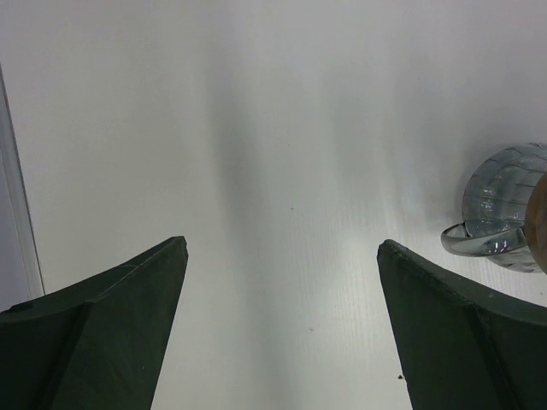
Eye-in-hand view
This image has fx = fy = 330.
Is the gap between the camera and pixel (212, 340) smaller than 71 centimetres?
yes

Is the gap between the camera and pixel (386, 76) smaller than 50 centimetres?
yes

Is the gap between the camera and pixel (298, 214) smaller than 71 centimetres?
yes

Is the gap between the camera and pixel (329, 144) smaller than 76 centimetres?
yes

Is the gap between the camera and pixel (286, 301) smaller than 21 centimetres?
no

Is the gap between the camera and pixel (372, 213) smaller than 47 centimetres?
yes

